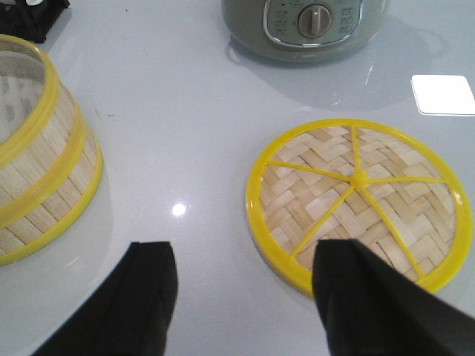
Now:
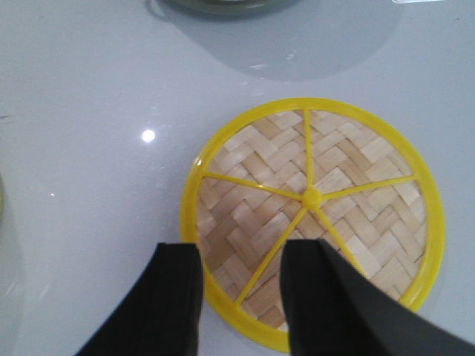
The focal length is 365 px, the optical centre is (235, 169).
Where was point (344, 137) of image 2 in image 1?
[384, 146]
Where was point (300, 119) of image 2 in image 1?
[348, 131]
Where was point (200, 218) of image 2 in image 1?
[262, 192]
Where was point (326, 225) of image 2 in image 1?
[370, 201]
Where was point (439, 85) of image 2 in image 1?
[462, 125]
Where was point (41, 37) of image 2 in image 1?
[144, 66]
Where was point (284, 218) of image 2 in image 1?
[334, 193]
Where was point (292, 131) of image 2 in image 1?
[341, 138]
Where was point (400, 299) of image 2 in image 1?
[434, 269]
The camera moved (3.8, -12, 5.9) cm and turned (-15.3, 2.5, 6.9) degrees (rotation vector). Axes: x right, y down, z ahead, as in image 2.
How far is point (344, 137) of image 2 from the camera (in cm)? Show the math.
Match in image 1: (384, 146)
Lens distortion: small
With the camera's turn undone = (384, 146) rotated by (15.3, -2.5, -6.9) degrees = (364, 27)
Parallax in y = 27 - 137 = -110 px
Pixels from centre = 27 - 169 = -142 px
Depth = (focal length × move down - pixels from centre × move ahead) / parallax = (365 × (-12) - (-142) × 5.9) / (-110) = (-4380 - (-837.8)) / (-110) = -3542.2 / (-110) = 32.2 cm
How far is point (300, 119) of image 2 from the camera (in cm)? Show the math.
Match in image 1: (348, 131)
Lens distortion: small
With the camera's turn undone = (348, 131) rotated by (15.3, -2.5, -6.9) degrees = (326, 15)
Parallax in y = 15 - 119 = -104 px
Pixels from centre = 15 - 169 = -154 px
Depth = (focal length × move down - pixels from centre × move ahead) / parallax = (365 × (-12) - (-154) × 5.9) / (-104) = (-4380 - (-908.6)) / (-104) = -3471.4 / (-104) = 33.4 cm
